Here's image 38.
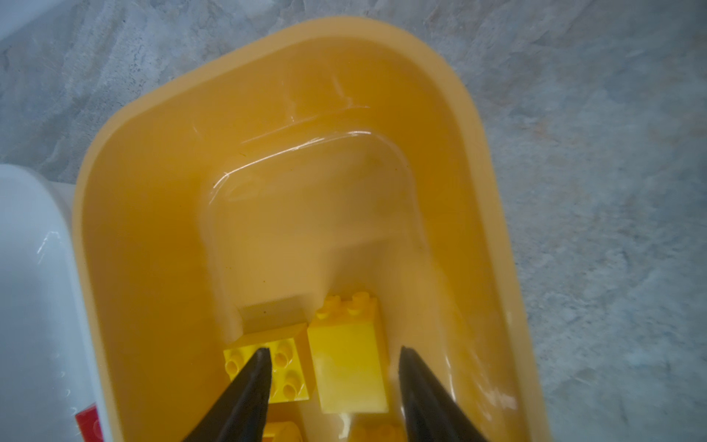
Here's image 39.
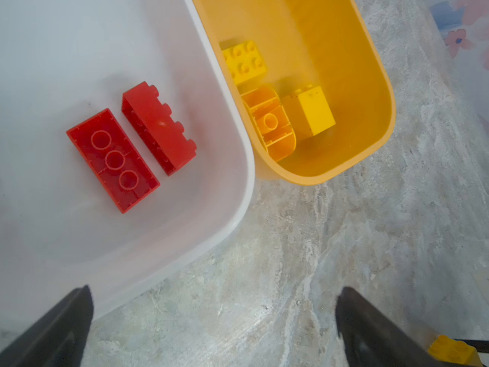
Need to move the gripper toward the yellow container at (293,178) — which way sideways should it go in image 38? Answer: left
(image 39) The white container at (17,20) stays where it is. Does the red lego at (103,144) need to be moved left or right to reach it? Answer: left
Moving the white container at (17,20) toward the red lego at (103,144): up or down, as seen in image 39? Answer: down
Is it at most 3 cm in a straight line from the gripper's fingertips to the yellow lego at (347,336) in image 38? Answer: yes
